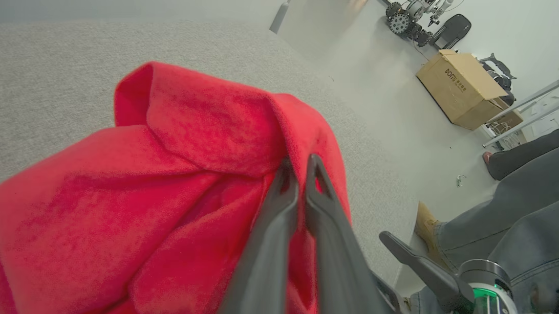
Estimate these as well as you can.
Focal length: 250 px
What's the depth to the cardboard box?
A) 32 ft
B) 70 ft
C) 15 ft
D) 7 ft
D
